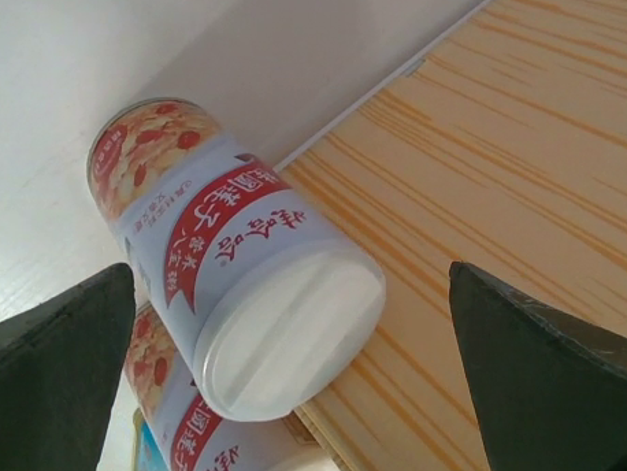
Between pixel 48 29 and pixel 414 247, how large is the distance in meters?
0.160

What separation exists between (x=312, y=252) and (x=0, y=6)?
5.34 inches

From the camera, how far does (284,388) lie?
170 millimetres

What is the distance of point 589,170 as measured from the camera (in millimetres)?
213

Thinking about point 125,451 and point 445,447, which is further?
point 125,451

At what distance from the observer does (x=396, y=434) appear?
7.03 inches

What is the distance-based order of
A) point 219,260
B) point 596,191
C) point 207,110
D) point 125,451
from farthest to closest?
point 125,451, point 207,110, point 596,191, point 219,260

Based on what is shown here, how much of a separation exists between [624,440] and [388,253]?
14.7cm

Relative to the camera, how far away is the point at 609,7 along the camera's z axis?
26.3 cm

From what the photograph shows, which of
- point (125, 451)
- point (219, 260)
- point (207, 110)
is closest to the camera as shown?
point (219, 260)

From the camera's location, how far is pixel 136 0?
0.196 metres

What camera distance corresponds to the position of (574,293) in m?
0.187

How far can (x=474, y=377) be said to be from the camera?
13.3cm

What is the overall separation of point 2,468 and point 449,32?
0.940ft

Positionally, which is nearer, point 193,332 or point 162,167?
point 193,332

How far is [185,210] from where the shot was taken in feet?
0.553

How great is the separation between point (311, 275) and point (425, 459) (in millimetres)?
72

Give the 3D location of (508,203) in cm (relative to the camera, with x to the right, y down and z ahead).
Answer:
(7.8, -1.3, 21.6)

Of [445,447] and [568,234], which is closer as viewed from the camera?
[445,447]

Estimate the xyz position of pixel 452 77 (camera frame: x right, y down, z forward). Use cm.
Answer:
(7.0, -8.0, 26.8)

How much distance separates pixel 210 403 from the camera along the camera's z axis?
15.8 cm

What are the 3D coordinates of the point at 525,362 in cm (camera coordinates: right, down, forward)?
(4.0, 2.4, 10.4)

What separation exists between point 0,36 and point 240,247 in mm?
116
